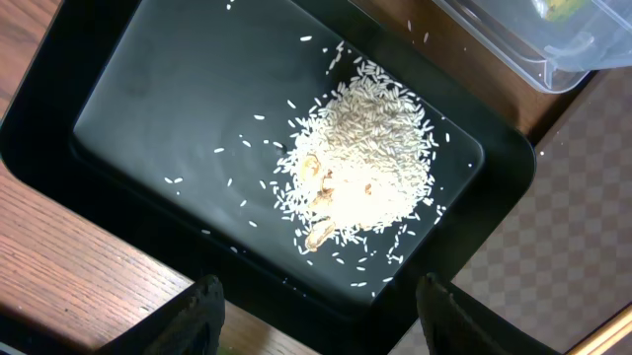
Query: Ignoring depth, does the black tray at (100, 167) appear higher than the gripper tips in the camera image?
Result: yes
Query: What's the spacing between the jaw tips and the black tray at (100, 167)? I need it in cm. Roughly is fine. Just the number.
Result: 20
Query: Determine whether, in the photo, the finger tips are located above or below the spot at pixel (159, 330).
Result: above
